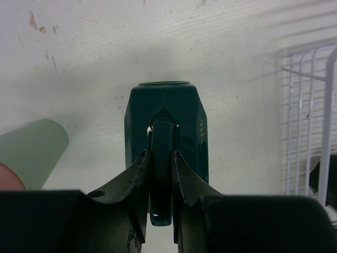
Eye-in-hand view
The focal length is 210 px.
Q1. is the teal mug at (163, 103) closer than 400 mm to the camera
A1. Yes

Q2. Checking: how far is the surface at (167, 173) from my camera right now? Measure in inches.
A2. 5.3 in

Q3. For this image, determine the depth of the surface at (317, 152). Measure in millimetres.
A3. 348 mm

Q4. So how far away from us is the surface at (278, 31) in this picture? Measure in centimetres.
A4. 27.4 cm

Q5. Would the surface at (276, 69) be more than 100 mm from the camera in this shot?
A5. Yes

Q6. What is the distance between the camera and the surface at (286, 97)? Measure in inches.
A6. 12.2 in

